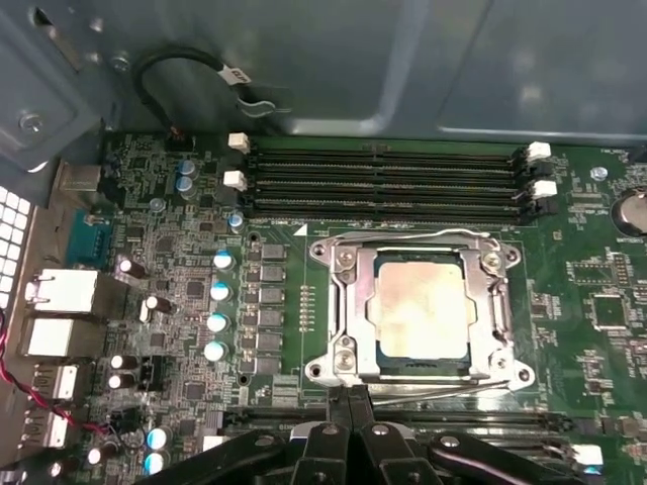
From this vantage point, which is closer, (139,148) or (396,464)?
(396,464)

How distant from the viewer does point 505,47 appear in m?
0.154

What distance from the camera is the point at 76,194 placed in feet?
0.588

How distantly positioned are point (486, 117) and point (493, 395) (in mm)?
131

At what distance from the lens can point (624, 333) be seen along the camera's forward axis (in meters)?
0.187

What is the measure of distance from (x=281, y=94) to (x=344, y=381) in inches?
5.28

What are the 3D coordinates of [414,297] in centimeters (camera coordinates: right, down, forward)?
(4.2, 2.3, 18.1)

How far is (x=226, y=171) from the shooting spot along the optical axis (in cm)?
19.2

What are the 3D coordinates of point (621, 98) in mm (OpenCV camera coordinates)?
(137, -68, 181)

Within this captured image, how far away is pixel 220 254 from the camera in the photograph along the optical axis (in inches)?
7.28

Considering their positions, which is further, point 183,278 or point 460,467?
point 183,278

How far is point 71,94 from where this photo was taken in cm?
14.2

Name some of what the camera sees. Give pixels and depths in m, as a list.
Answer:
- motherboard socket [345, 302]: 0.183 m

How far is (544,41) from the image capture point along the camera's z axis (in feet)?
0.492

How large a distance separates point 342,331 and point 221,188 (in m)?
0.090

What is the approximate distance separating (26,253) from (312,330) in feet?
0.397

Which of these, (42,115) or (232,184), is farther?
(232,184)

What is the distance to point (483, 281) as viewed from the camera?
7.30 inches
